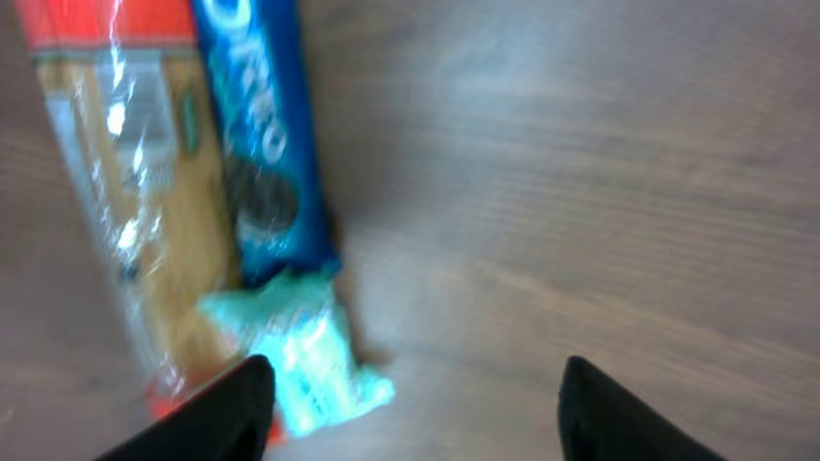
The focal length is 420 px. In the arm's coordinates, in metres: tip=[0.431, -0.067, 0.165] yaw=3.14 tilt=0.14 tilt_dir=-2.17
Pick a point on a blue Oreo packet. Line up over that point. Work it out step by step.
Blue Oreo packet: at (246, 27)
Spot straight below the gripper: (388, 193)
Gap right in the picture ≈ -0.063 m
Gap up in the picture ≈ 0.087 m
Picture right, in the arm's axes = (cos(yaw), sin(yaw)) = (cos(3.14), sin(3.14)) = (-1.000, 0.002)
Picture up, in the arm's axes = (-sin(yaw), cos(yaw)) = (-0.002, -1.000)
Move = gap right * picture right + gap up * picture up = -0.063 * (-1.000, 0.002) + 0.087 * (-0.002, -1.000) = (0.063, -0.087) m
Goal = tip + move = (0.431, -0.067) + (0.063, -0.087) = (0.494, -0.154) m
Length of the move = sqrt(0.063^2 + (-0.087)^2) = 0.107 m
Lined up before moving (within 0.02 m)? 0.107 >= 0.02, so no
